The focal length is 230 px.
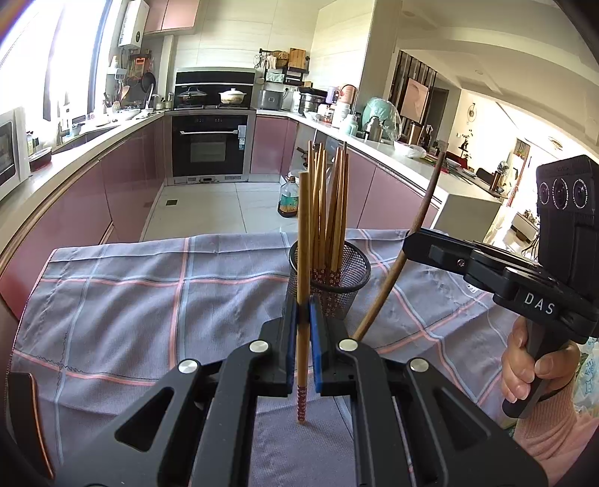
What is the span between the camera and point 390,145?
128.0 cm

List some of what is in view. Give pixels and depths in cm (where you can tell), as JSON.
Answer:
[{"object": "mesh cup", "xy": [348, 277]}, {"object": "pale chopstick", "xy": [303, 262], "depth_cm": 12.0}, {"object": "checked grey cloth", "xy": [131, 300], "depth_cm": 23.9}]

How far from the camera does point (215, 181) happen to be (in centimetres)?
223.9

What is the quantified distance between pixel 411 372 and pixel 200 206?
2.02 meters

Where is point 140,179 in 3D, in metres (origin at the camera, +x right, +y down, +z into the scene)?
(-1.105, -0.433, 1.267)

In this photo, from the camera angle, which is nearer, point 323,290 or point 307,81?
point 323,290

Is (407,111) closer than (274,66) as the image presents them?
No

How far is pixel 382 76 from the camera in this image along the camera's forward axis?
1.44 meters

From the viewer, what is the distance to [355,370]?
0.07m

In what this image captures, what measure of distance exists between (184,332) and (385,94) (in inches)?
83.73

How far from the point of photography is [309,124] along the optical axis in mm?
1665

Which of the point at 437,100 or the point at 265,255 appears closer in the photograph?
the point at 265,255

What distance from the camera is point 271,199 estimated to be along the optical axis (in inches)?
84.37

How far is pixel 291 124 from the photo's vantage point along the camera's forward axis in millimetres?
2066

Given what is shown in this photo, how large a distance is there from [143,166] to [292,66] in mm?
2010

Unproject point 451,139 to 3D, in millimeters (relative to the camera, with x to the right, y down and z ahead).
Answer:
(3127, -2137, 3686)

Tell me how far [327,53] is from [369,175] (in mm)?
1774

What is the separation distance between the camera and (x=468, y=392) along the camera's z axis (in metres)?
0.20
